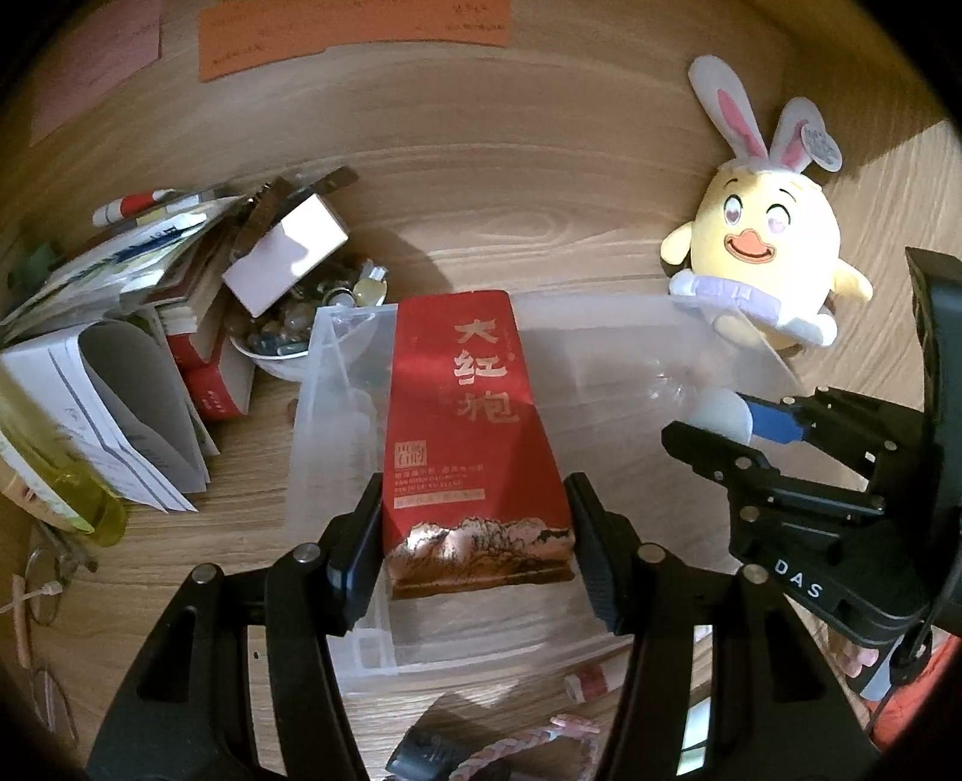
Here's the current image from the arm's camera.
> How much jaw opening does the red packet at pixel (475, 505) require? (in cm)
The width across the red packet at pixel (475, 505) works out to 5.1 cm.
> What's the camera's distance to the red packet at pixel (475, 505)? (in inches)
From the viewpoint of this photo, the red packet at pixel (475, 505) is 3.8 in away.
